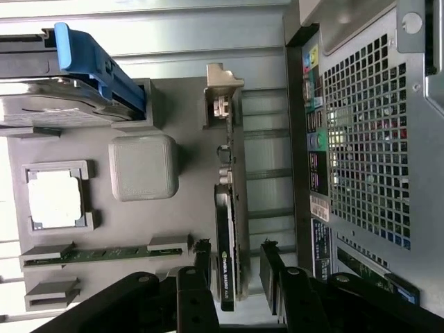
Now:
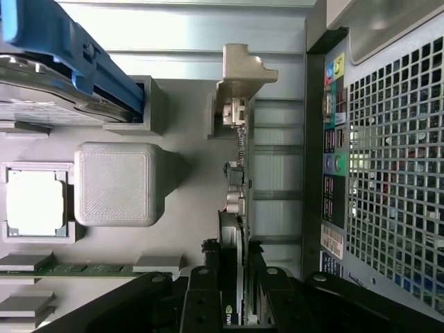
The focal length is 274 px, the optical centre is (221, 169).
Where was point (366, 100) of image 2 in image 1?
[337, 86]
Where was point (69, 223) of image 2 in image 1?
[87, 213]
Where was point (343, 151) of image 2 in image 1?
[323, 130]
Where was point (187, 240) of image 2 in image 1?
[192, 220]
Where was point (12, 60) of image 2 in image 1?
[59, 80]
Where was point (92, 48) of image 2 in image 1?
[110, 62]
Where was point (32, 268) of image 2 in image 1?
[58, 255]
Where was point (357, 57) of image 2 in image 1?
[328, 48]
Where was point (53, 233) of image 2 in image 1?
[73, 224]
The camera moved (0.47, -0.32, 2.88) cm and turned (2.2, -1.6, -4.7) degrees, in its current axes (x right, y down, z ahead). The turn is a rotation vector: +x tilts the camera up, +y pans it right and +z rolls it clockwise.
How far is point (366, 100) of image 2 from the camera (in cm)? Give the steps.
In image 1: (337, 86)
Lens distortion: small
Without the rotation = (337, 86) rotated by (-2.2, 1.6, 4.7) degrees = (351, 106)
Shift in x = 351 - 366 = -15 px
Pixels from centre = 351 - 221 = 130 px
Depth = (focal length * move right - pixels from centre * move ahead) / shift = (274 * 0.47 - 130 * 2.88) / (-15) = (128.78 - 374.4) / (-15) = -245.62 / (-15) = 16.4 cm
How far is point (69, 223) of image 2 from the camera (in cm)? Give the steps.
In image 1: (87, 213)
Lens distortion: small
Without the rotation = (87, 213) rotated by (-2.2, 1.6, 4.7) degrees = (92, 212)
Shift in x = 92 - 69 = 23 px
Pixels from centre = 92 - 221 = -129 px
Depth = (focal length * move right - pixels from centre * move ahead) / shift = (274 * 0.47 - (-129) * 2.88) / 23 = (128.78 - (-371.52)) / 23 = 500.3 / 23 = 21.8 cm
